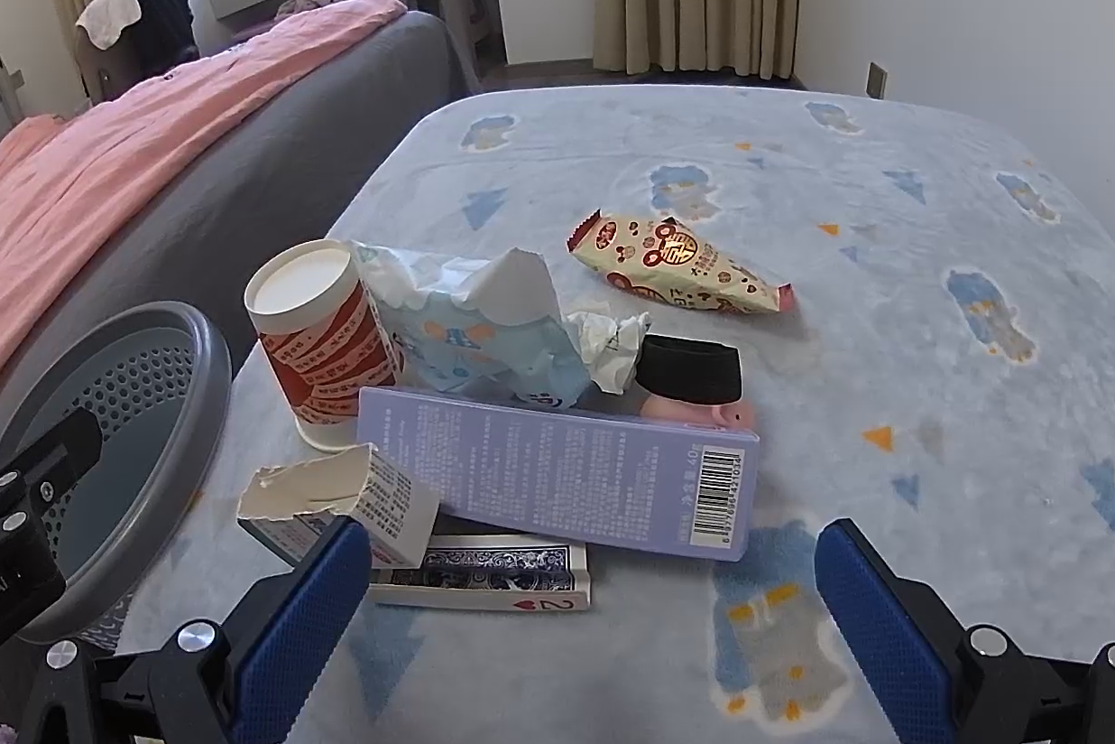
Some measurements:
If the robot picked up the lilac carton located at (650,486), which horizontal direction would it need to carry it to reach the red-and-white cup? Left
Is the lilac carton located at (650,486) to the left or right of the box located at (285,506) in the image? Right
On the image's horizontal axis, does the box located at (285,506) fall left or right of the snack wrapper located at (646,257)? Left
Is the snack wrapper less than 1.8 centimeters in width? Nope
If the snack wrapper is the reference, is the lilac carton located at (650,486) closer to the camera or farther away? Closer
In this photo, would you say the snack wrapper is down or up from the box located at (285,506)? Up
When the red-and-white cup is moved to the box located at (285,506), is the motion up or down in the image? Down
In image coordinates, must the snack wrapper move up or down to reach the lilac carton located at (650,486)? Down
